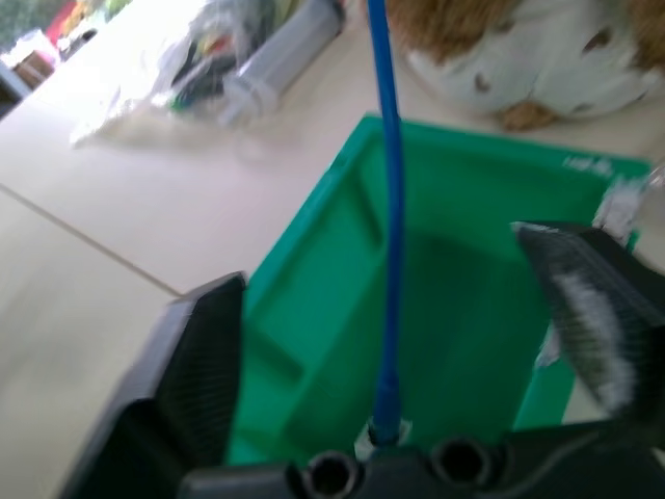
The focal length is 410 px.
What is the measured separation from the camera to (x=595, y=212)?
0.15 m

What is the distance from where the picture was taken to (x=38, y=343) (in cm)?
32.4

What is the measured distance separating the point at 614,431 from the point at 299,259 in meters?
0.14

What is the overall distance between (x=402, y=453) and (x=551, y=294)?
0.160ft

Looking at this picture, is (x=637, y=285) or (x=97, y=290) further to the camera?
(x=97, y=290)

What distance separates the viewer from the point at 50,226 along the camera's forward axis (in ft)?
1.32

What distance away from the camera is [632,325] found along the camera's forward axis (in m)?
0.06

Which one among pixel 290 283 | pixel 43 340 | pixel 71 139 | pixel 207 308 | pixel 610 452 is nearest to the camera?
pixel 610 452

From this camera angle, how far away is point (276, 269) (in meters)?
0.18

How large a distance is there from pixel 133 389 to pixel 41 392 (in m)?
0.31

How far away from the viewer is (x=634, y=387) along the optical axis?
64mm

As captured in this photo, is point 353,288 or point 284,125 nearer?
point 353,288

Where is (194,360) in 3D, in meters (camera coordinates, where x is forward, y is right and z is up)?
(0.073, -0.023, -0.020)

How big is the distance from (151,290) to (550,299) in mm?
298

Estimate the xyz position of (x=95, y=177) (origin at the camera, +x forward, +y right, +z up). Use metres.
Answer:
(0.417, -0.238, 0.074)

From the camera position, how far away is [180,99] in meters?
0.39

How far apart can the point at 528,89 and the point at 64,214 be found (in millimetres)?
417

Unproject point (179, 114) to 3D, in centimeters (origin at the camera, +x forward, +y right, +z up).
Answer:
(41.2, -14.9, 13.6)

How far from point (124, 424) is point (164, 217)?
12.45 inches

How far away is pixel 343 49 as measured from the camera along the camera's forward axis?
0.38m

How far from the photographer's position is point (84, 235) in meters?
0.38

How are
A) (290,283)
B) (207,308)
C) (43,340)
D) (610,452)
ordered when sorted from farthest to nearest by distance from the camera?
(43,340) > (290,283) > (207,308) > (610,452)

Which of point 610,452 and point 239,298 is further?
point 239,298
